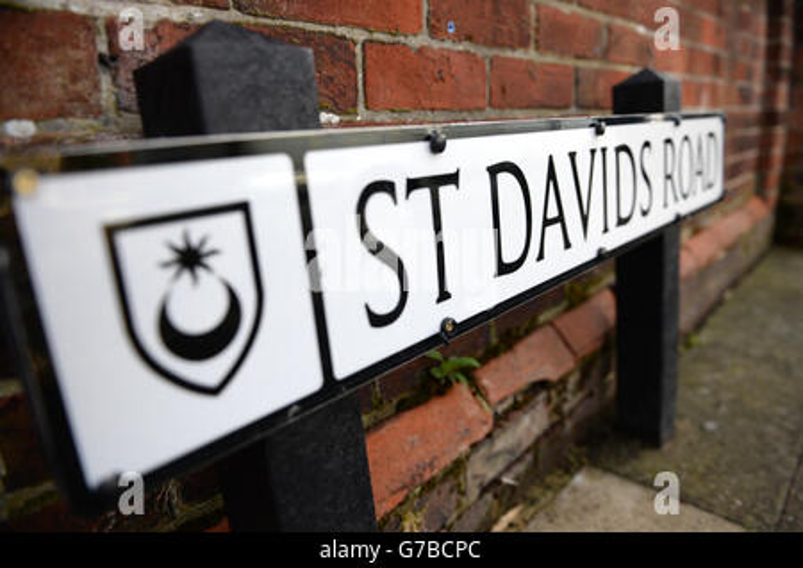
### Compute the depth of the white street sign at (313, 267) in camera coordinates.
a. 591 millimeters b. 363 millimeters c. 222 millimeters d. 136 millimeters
a. 591 millimeters

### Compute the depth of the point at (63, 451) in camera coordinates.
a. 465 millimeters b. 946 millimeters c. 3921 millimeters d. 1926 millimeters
a. 465 millimeters

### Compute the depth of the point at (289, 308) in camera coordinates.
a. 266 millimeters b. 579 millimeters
b. 579 millimeters

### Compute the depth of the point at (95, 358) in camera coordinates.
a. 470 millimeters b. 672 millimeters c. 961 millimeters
a. 470 millimeters

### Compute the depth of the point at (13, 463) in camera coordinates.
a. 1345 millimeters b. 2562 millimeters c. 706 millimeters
c. 706 millimeters

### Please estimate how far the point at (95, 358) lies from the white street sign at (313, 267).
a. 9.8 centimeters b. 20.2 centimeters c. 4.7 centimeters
b. 20.2 centimeters

